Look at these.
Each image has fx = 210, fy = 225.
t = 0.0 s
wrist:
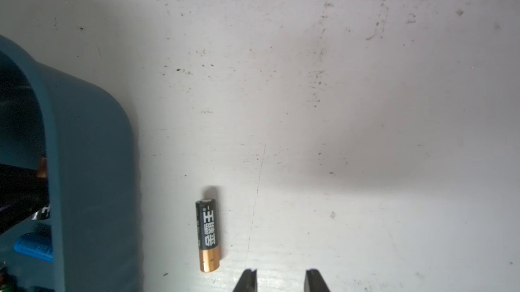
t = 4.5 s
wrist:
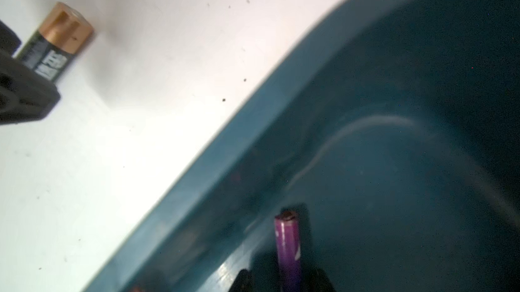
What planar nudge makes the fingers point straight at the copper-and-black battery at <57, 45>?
Left 10cm, up 9cm
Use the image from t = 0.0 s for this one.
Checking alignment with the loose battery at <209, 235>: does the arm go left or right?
Left
